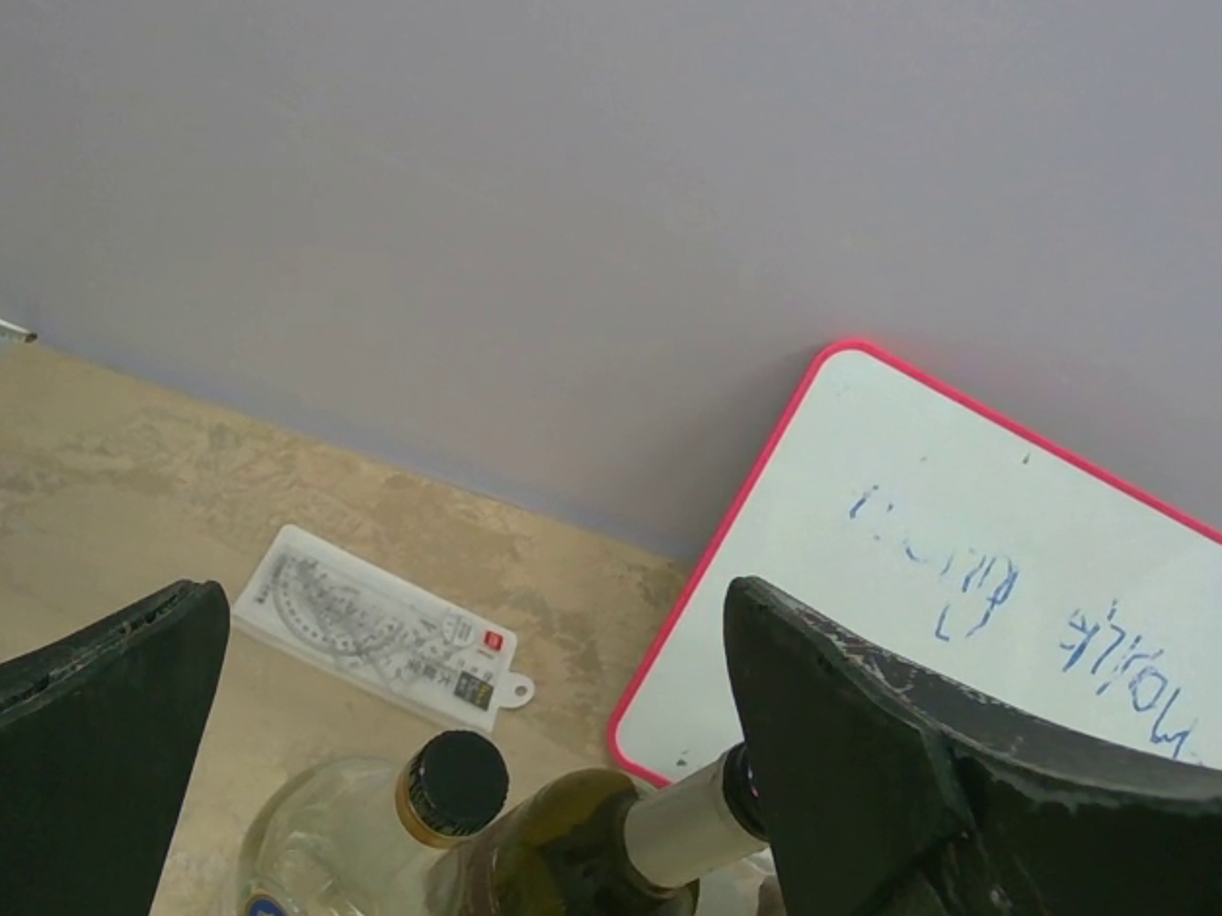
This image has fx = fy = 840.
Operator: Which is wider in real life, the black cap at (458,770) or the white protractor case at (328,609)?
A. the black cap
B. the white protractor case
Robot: B
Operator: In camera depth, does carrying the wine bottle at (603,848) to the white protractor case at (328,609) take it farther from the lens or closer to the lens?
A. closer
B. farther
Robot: B
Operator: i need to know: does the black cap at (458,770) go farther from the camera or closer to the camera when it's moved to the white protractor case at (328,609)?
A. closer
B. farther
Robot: B
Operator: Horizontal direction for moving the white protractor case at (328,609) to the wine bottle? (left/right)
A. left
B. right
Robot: B
